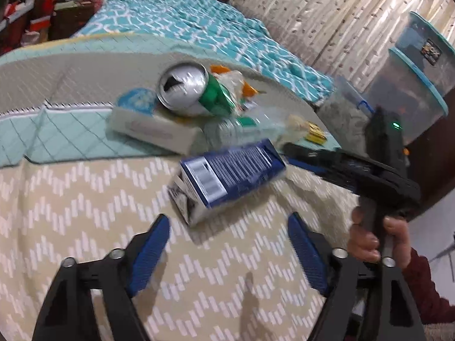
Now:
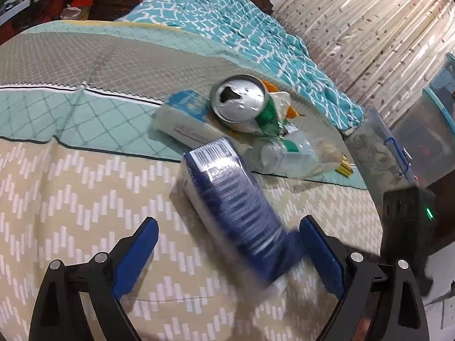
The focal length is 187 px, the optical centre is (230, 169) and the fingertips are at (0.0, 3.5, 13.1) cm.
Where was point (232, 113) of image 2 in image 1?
[177, 100]
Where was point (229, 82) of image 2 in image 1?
[171, 71]
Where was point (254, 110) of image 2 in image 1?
[197, 93]
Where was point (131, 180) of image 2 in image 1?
[95, 181]
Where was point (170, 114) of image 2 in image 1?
[121, 113]
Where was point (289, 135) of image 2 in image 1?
[247, 113]
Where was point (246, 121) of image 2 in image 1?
[192, 105]
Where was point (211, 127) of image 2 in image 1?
[160, 118]
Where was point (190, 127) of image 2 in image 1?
[140, 122]
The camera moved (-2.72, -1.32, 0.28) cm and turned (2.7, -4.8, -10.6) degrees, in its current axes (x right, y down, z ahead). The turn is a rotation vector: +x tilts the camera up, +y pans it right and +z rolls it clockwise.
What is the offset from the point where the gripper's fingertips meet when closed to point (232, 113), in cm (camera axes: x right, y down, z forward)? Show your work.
In image 1: (177, 100)
Lens distortion: too large to triangulate
Depth by eye ≈ 17.4 cm
Right of the camera ≈ 0.3 cm
Down from the camera ≈ -5.4 cm
Offset = (right, down, depth) − fingertips = (0.3, -5.4, 17.4) − (0.0, 3.5, 13.1) = (0.3, -8.9, 4.3) cm
Would the fingertips close on that exact spot? no
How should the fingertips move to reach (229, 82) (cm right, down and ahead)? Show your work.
In image 1: (171, 71)
Lens distortion: too large to triangulate
Depth by eye ≈ 17.8 cm
Right of the camera ≈ -0.1 cm
Down from the camera ≈ -9.1 cm
Offset = (right, down, depth) − fingertips = (-0.1, -9.1, 17.8) − (0.0, 3.5, 13.1) = (-0.1, -12.6, 4.7) cm
Would the fingertips close on that exact spot? no
